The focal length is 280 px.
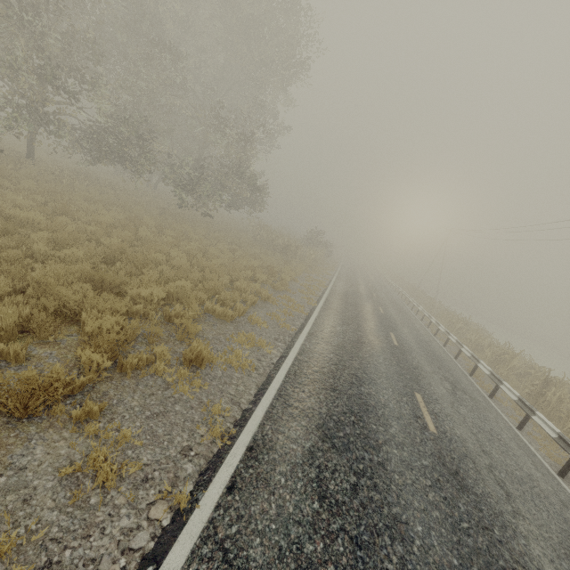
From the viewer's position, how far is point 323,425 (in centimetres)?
518

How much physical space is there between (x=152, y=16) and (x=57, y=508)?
2204cm

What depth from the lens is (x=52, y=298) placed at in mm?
5164

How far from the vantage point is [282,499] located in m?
3.53

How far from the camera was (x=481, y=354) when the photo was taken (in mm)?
16781

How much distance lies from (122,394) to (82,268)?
4656 mm

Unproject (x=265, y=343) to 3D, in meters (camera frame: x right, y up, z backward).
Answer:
(-0.50, -1.54, -7.51)

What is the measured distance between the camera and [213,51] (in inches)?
803

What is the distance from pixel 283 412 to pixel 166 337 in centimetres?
299

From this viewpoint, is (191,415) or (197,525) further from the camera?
(191,415)

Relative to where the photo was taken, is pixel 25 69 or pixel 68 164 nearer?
pixel 25 69

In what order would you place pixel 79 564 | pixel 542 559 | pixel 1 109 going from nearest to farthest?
pixel 79 564, pixel 542 559, pixel 1 109

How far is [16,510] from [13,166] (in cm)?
1737

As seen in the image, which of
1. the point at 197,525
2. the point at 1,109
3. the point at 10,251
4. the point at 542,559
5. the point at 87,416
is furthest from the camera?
the point at 1,109

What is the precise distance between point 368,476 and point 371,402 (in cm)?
235

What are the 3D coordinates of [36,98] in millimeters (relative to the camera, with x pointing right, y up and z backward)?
(-10410, 7831, -11961)

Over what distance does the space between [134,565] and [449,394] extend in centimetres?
939

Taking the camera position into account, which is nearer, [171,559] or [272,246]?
[171,559]

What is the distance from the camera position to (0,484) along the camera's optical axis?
8.95 ft

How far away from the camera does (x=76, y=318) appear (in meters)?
5.53
